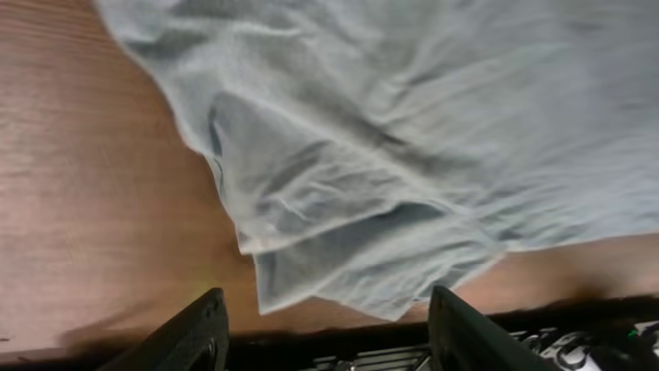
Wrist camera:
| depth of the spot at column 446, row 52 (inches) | 6.0 |
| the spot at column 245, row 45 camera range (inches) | 5.2 |
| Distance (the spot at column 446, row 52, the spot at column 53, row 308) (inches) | 10.7 |
